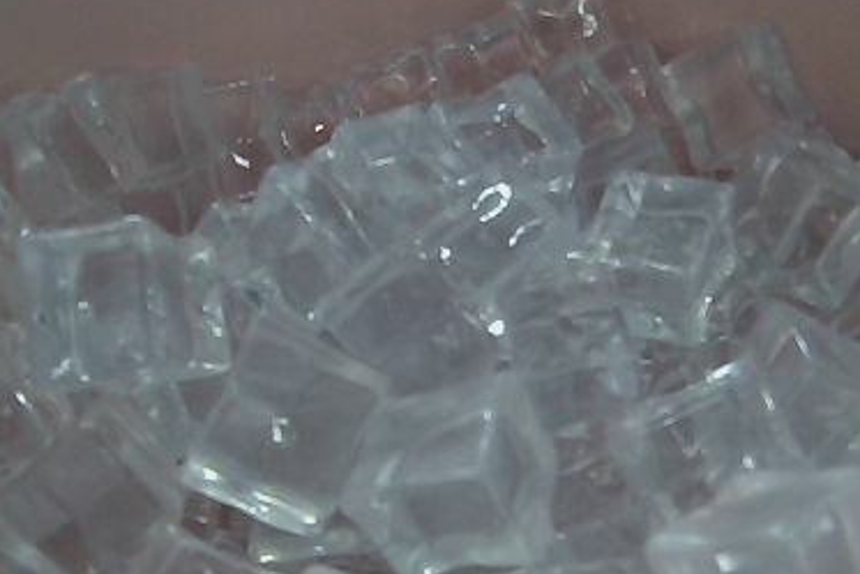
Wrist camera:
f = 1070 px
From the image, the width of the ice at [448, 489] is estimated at 3 cm.
